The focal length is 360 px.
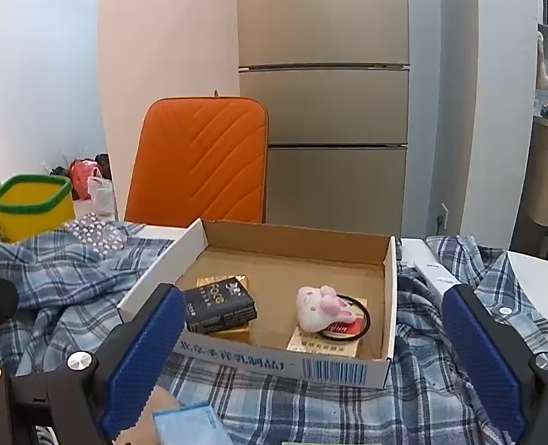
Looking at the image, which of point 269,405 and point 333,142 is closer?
point 269,405

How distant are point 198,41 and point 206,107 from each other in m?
1.008

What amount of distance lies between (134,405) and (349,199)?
109.8 cm

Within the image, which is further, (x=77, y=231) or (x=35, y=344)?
(x=77, y=231)

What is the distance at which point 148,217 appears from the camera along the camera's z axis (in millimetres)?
799

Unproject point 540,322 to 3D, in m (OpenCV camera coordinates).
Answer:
(0.241, 0.100, 0.253)

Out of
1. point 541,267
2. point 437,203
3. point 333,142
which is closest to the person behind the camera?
point 541,267

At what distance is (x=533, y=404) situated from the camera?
0.055 meters

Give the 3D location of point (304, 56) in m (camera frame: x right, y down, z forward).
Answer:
(0.082, -0.487, 0.964)

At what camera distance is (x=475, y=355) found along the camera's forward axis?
8.0cm

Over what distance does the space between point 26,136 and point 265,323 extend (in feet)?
10.388

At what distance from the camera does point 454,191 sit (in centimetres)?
124.5

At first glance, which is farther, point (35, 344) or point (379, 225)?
point (379, 225)

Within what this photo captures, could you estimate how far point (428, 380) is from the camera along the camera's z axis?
0.249m

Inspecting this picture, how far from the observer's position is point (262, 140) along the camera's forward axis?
0.634 meters

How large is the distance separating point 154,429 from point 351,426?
0.135 m

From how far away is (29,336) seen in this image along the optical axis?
0.964ft

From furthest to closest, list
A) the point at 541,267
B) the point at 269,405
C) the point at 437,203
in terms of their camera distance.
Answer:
the point at 437,203 > the point at 541,267 > the point at 269,405

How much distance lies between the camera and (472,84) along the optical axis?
1.003 m

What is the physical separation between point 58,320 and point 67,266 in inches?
3.20

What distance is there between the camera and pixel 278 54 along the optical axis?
0.974 meters

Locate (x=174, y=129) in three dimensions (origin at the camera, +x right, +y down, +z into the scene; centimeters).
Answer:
(-21.9, -19.5, 73.2)

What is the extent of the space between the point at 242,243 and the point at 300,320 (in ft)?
0.600
